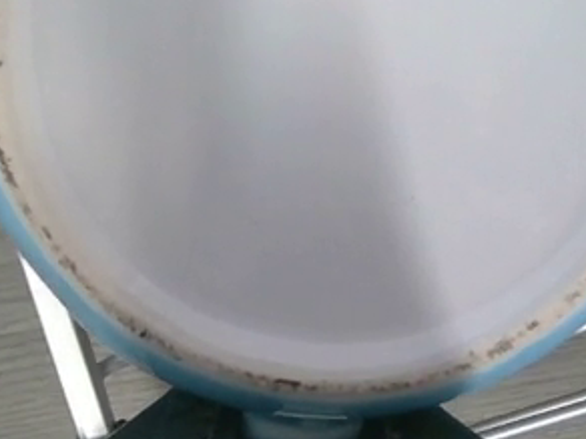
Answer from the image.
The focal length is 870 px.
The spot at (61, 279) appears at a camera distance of 0.088 metres.
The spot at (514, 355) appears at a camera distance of 0.090 metres.
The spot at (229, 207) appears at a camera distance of 0.086 metres.
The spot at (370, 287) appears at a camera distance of 0.087 metres.
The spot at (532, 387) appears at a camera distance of 0.265 metres.
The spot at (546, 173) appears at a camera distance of 0.085 metres.
